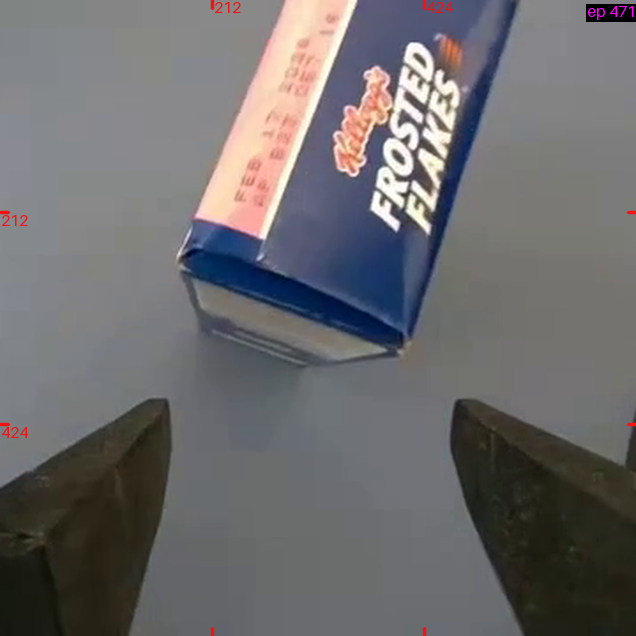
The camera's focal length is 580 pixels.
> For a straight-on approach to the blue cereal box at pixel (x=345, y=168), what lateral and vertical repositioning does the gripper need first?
0.4 cm to the right and 4.7 cm up.
